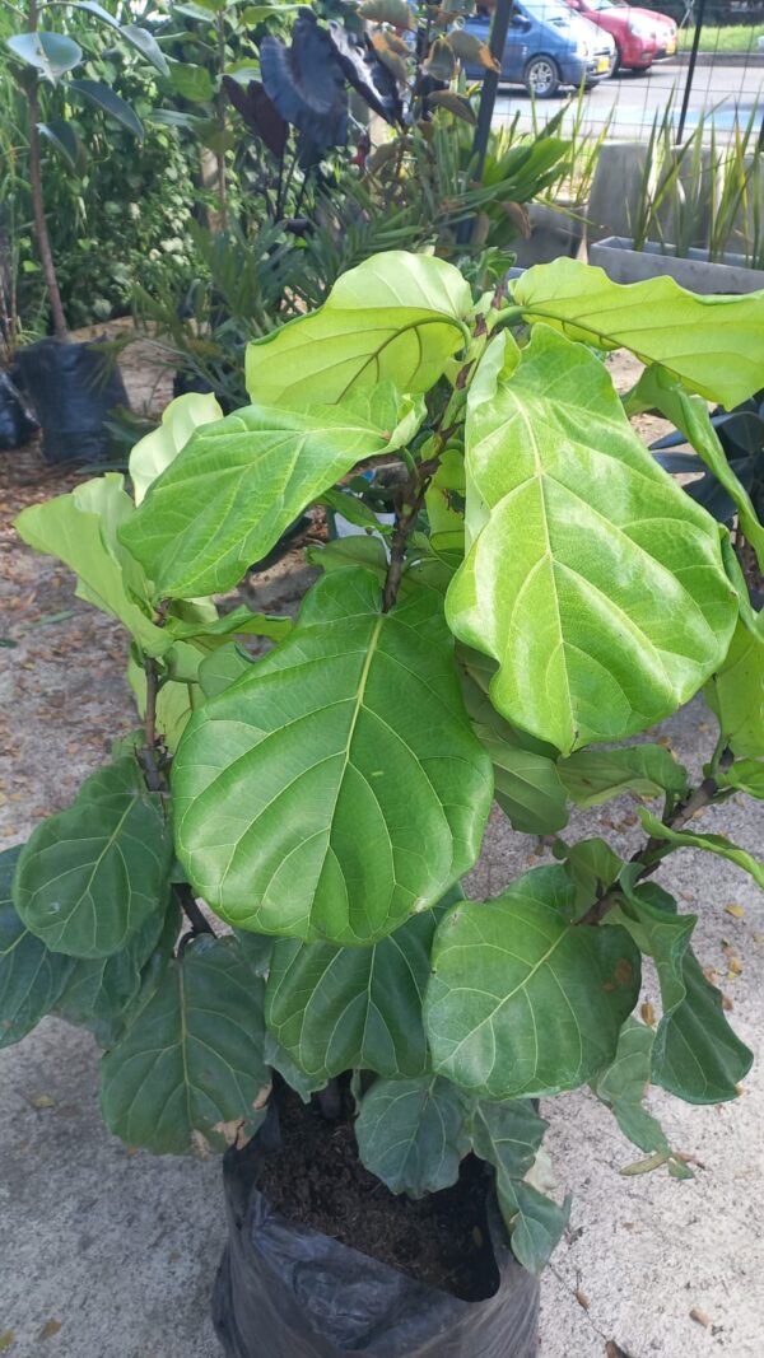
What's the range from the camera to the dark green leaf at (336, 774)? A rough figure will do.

Approx. 101 cm

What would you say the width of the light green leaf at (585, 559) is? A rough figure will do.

Approx. 17 cm

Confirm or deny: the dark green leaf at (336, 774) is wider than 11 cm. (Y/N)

Y

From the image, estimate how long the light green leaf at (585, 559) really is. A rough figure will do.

Approx. 26 cm

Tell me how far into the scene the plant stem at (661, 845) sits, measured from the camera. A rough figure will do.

Approx. 127 cm

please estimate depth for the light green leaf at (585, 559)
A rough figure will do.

Approx. 90 cm

